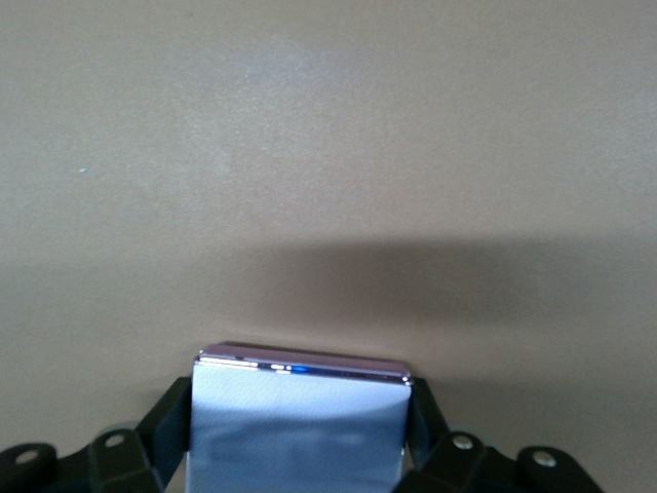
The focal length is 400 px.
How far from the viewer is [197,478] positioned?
134mm

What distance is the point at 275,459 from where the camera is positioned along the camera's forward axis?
134 mm

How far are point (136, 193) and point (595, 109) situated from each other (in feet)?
0.55

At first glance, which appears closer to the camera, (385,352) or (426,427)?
(426,427)

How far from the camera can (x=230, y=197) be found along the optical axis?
0.477 ft

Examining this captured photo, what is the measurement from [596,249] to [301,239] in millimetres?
106

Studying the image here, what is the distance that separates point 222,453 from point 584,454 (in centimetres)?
13.2

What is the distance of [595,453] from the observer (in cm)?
14.6

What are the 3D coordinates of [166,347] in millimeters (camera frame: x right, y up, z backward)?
(-63, -38, -151)

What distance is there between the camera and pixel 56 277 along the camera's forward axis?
0.15 meters

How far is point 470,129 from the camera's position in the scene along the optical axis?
0.14m

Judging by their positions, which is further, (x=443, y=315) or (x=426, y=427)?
(x=443, y=315)

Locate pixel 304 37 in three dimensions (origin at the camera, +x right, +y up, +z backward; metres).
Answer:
(-0.009, 0.074, -0.140)

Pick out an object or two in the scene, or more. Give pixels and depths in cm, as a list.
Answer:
- phone (300, 427): 13.3 cm

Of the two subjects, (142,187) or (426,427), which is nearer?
(426,427)

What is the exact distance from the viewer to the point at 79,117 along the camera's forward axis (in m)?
0.15

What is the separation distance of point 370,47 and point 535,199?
7.9 cm

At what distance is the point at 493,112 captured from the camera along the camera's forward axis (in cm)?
13.8
